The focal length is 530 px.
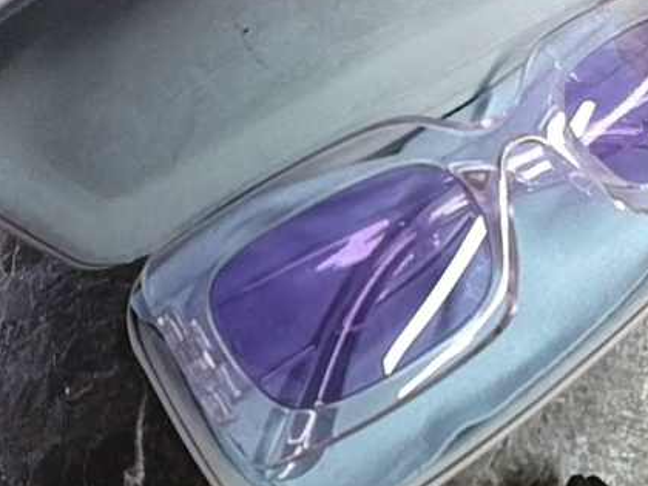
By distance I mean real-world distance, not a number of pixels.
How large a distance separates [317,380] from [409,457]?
0.93 inches

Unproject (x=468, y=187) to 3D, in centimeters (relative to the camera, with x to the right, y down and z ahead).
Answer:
(2.6, -1.0, 9.2)

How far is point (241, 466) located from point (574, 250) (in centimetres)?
7.8

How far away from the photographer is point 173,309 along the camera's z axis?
9.3cm

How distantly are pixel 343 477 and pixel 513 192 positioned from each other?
0.061 m

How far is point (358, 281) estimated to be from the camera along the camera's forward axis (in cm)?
9.0

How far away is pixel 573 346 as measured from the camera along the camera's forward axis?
0.099 metres

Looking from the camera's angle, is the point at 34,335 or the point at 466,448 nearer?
the point at 466,448

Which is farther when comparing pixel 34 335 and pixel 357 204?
pixel 34 335

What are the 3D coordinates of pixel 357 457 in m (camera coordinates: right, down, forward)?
(0.005, 0.038, 0.088)

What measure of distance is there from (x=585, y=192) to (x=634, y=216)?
0.55 inches

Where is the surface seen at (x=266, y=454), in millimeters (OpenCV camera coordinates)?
(-11, 38, 90)

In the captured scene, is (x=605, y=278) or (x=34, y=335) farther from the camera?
(x=34, y=335)

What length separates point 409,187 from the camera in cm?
9.2

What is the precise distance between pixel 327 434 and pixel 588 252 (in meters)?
0.063

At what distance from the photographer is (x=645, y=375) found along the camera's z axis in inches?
3.97

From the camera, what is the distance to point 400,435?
0.089 m

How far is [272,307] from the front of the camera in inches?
3.57

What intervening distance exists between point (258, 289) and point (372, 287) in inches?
0.77

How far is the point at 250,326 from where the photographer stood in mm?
90

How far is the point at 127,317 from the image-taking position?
0.391ft
